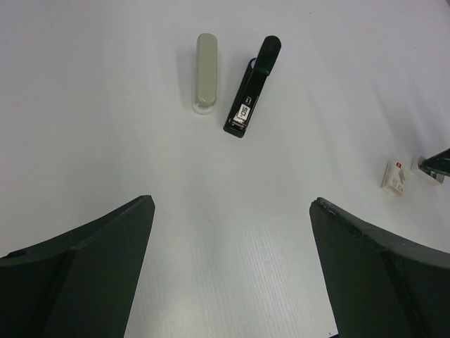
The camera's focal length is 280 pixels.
Prompt: Measured only along the gripper's pointing direction, how far away from the fingertips is the small white staple box at (396,176)?
Response: 196 millimeters

Prompt: Q: lateral offset of the small white staple box at (396,176) from the end effector's fingertips.
Response: right 268 millimeters

